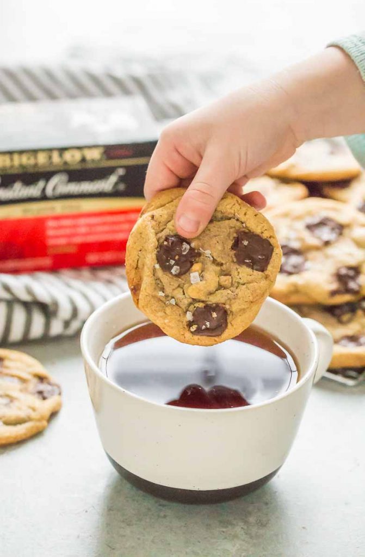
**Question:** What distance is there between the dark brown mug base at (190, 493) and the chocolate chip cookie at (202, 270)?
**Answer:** Approximately 10.4cm.

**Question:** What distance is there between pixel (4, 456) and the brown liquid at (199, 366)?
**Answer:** Approximately 11.2cm.

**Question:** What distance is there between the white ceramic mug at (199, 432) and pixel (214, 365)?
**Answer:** Approximately 6.6cm.

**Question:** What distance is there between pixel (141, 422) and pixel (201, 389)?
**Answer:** Approximately 4.8cm.

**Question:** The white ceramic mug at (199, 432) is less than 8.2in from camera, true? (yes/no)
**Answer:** no

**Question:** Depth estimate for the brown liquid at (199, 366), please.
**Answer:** Looks like 52.9cm.

